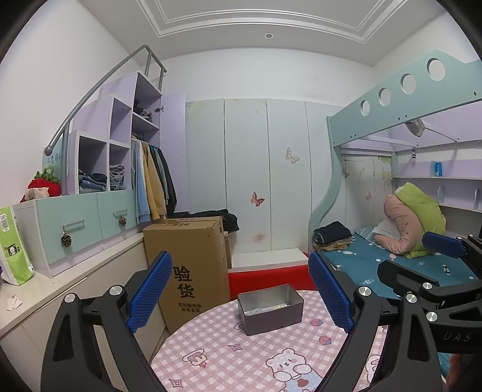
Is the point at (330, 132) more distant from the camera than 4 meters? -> no
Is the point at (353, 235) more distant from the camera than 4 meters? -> no
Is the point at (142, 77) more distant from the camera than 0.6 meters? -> yes
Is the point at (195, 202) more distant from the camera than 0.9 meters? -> yes
